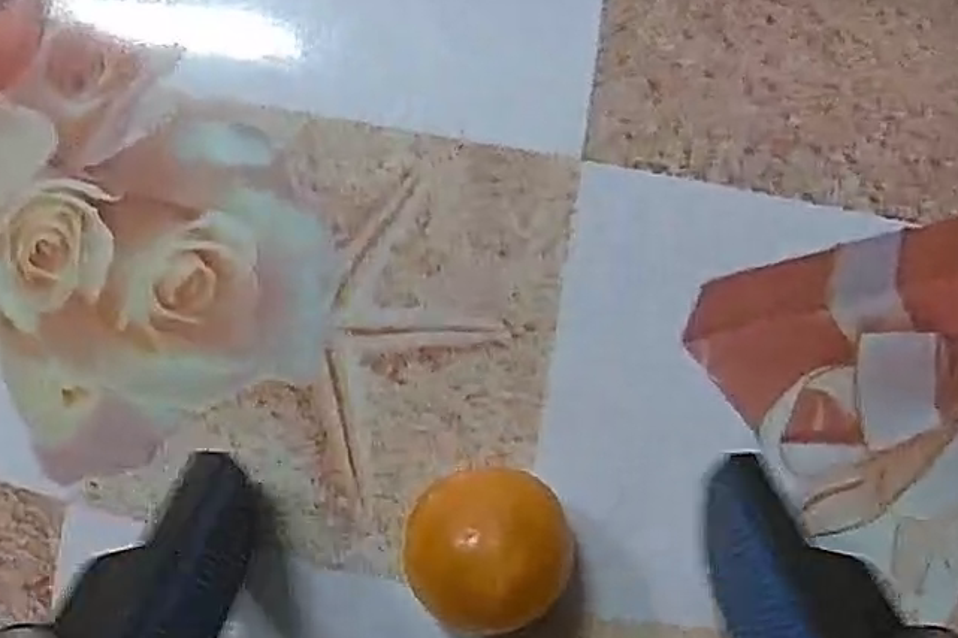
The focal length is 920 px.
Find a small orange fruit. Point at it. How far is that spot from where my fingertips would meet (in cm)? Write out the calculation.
Where the fingertips would meet: at (475, 470), depth ≈ 13.1 cm
Small orange fruit: at (487, 549), depth ≈ 10.5 cm
Ahead = object depth - fingertip depth = 10.5 - 13.1 = -2.6 cm
Right of the fingertips ≈ 0.2 cm
Down from the fingertips ≈ 0.3 cm
Distance = √(ahead² + right² + down²) = √((-2.6)² + 0.2² + 0.3²) = 2.6 cm
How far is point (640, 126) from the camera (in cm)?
13.4
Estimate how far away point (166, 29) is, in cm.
13.7
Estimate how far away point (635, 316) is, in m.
0.128
